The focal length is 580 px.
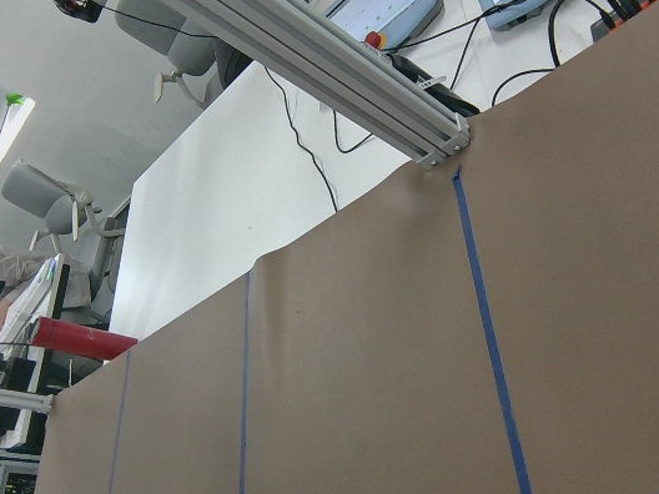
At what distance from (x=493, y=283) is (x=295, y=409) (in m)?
0.31

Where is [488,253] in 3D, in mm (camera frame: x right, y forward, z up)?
(157, 565, -7)

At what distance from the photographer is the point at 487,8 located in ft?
2.60

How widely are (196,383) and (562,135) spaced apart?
0.65m

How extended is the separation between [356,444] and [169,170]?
1.17 meters

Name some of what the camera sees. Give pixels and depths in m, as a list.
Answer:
- aluminium rail (293, 48): 0.503 m

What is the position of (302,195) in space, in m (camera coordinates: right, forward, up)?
(-0.049, 1.052, 0.095)

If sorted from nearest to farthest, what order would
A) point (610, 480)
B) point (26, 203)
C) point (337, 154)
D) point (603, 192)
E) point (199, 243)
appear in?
point (610, 480)
point (603, 192)
point (337, 154)
point (199, 243)
point (26, 203)

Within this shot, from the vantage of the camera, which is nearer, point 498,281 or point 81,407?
point 498,281

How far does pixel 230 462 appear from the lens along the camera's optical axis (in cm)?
78.1

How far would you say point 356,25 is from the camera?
3.414 feet

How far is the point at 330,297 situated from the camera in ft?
2.40

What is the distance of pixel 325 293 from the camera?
0.74 meters

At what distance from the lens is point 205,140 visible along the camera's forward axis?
1.48m

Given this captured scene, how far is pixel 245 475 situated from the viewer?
0.75 meters

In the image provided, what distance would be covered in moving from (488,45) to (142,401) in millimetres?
820

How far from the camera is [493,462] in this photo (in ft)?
1.62

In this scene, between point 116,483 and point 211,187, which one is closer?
point 116,483
